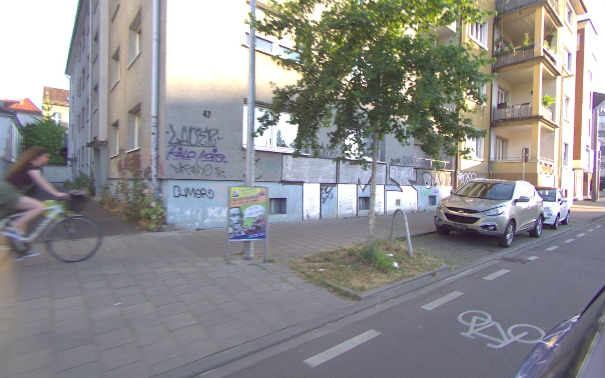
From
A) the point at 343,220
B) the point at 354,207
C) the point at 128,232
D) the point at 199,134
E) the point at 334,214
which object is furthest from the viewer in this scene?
the point at 354,207

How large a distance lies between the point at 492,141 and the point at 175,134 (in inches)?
787

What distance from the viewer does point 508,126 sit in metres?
21.1

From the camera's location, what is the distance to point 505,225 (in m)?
7.51

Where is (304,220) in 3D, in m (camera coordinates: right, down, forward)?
(0.19, 1.06, 10.02)

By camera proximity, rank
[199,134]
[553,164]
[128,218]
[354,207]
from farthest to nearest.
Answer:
1. [553,164]
2. [354,207]
3. [128,218]
4. [199,134]

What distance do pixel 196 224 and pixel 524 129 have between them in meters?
24.0

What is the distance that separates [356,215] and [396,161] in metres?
3.35

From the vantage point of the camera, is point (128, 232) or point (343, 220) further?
point (343, 220)

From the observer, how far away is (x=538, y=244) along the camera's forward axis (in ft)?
26.8

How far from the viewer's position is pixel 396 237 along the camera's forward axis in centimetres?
775

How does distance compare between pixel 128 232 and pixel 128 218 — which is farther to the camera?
pixel 128 218

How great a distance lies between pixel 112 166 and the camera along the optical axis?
42.3 feet

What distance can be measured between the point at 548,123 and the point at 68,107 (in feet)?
143

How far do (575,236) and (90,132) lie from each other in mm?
23244

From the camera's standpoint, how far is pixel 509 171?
772 inches

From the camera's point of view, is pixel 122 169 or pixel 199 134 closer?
pixel 199 134

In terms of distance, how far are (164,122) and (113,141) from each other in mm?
7808

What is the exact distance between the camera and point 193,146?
7742 mm

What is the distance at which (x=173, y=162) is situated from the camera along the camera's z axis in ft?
24.4

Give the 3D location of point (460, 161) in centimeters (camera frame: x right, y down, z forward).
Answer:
(902, -131, 1740)

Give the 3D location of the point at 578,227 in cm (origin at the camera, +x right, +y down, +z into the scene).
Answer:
(1074, 154, 1200)

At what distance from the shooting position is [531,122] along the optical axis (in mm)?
19723
